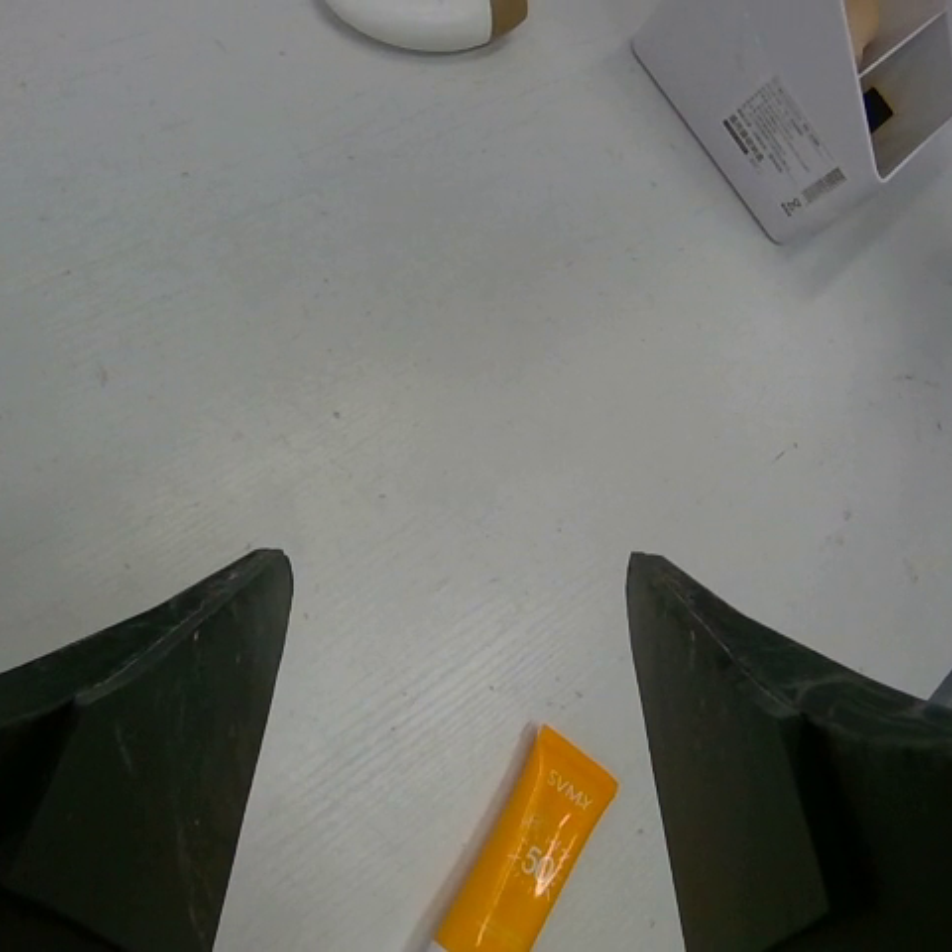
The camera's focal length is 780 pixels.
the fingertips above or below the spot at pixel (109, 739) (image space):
above
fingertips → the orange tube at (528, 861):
0.198 meters
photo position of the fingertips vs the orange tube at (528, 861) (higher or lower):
higher
